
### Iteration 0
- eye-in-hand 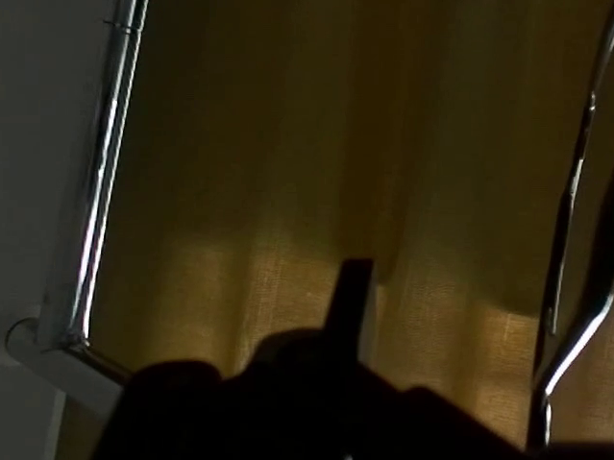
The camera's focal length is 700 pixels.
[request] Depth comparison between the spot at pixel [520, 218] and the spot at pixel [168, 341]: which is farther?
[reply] The spot at pixel [168, 341]
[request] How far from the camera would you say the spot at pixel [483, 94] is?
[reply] 98.6 centimetres
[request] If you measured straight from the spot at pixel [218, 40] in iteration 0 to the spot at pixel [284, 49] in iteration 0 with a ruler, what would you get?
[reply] 11.2 centimetres
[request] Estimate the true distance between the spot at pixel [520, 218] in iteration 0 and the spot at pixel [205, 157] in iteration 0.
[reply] 49.0 centimetres

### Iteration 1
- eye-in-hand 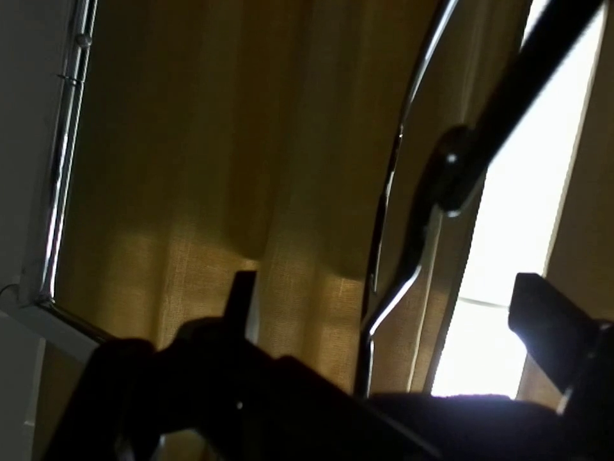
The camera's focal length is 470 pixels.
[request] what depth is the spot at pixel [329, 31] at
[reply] 100.7 centimetres

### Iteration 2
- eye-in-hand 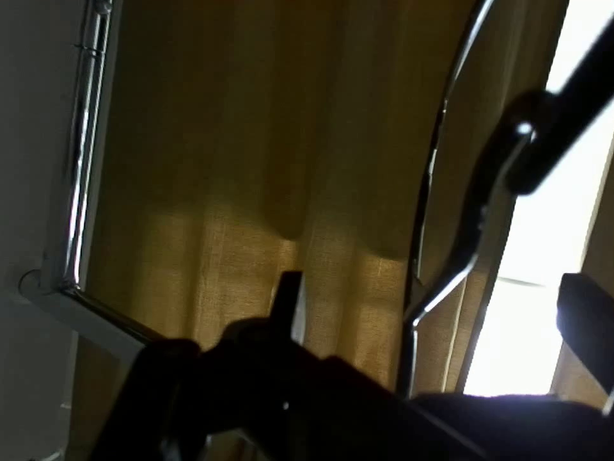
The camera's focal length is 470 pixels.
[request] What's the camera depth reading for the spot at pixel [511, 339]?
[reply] 97.9 centimetres
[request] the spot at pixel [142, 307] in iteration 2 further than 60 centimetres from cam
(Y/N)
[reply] Y
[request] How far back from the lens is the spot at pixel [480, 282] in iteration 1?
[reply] 102.7 centimetres

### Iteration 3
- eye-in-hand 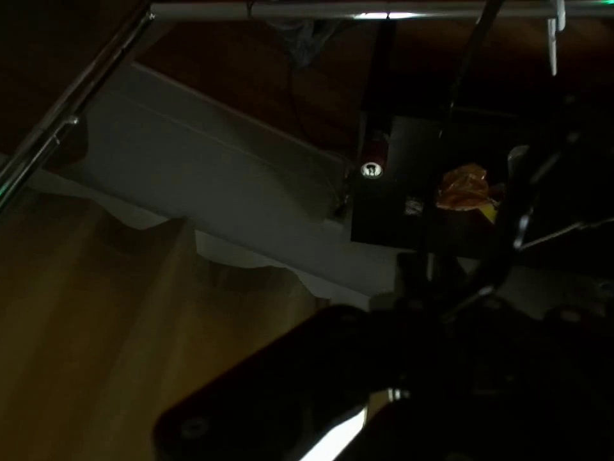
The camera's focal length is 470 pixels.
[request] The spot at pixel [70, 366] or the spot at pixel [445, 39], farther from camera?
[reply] The spot at pixel [445, 39]
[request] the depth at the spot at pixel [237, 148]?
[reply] 173.0 centimetres
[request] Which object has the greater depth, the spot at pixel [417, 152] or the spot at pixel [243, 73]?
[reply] The spot at pixel [243, 73]
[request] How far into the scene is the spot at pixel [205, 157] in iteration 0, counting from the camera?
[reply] 112.2 centimetres
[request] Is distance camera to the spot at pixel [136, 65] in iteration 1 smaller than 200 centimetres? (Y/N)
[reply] Y
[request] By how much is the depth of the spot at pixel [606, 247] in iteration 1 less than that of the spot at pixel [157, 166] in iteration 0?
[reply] 15.7 centimetres
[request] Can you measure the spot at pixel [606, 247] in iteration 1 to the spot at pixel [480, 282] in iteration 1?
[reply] 25.9 centimetres
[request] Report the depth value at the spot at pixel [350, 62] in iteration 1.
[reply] 101.3 centimetres
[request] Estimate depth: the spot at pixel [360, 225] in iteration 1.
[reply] 99.0 centimetres
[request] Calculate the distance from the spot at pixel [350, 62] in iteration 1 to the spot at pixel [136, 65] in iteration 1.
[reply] 48.8 centimetres
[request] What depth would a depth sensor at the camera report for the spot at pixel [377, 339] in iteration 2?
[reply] 97.1 centimetres
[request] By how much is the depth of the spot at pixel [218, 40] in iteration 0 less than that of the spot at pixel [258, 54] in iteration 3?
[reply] 47.1 centimetres
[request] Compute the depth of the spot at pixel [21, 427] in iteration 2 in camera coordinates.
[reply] 113.9 centimetres
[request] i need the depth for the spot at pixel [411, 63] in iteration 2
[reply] 95.1 centimetres
